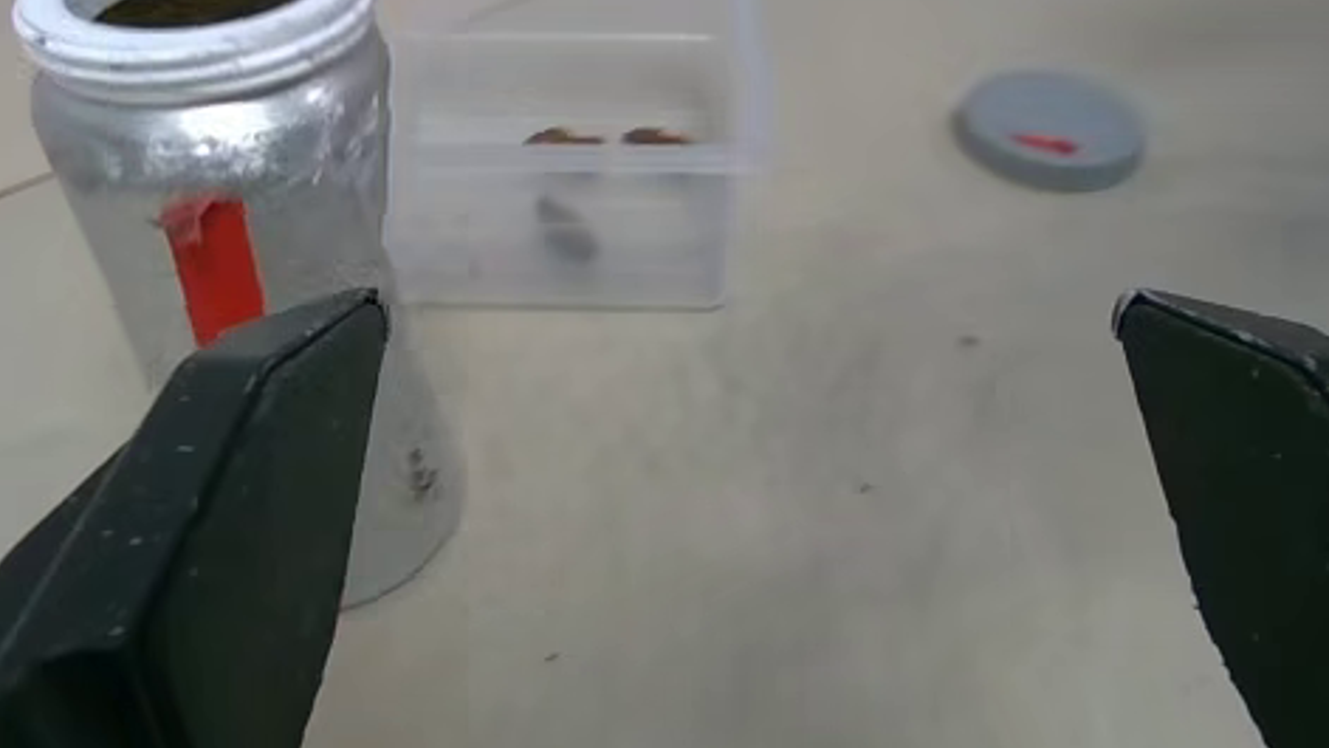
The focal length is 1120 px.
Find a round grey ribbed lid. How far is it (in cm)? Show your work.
Position in the image: (1048, 131)
Opposite edges: (955, 131), (1144, 131)
Apparent span = 1144 − 955 = 189 px
Physical span ≈ 5.3 cm
Distance = focal length × physical span ÷ apparent span = 1120 × 5.3 ÷ 189 = 31.4 cm
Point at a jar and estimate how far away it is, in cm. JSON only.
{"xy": [213, 83], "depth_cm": 14.3}
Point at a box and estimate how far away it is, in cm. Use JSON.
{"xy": [577, 97], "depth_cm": 33.4}
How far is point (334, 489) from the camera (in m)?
0.087
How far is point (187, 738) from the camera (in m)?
0.063
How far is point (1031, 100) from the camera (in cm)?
32.9
